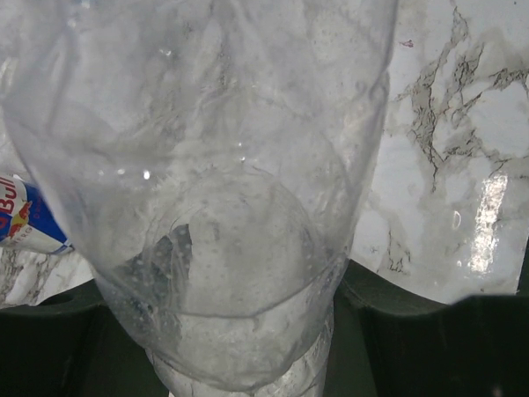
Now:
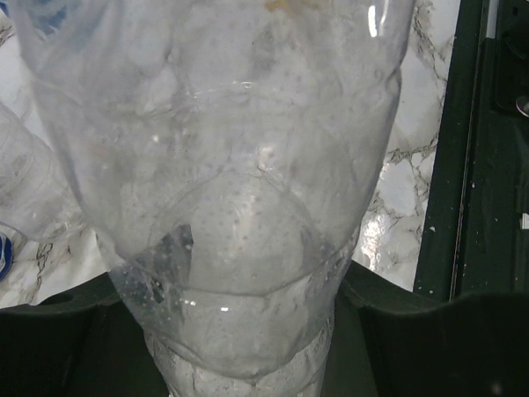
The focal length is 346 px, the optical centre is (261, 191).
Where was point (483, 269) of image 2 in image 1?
out of view
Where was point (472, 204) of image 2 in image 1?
out of view
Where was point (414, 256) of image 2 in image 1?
[527, 210]
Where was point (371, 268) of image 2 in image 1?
[463, 227]
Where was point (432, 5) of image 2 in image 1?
out of view
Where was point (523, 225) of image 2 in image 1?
out of view
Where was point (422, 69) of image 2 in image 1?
out of view
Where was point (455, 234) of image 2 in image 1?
out of view
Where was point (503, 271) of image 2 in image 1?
out of view
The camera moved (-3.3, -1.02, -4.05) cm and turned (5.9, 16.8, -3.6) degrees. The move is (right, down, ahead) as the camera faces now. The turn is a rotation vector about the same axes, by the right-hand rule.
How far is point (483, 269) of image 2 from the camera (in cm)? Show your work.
Match in image 1: out of view, so can't triangulate
Depth by eye ≈ 29.6 cm
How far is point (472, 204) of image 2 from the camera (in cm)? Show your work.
Match in image 1: out of view, so can't triangulate
Depth by eye ≈ 32.2 cm
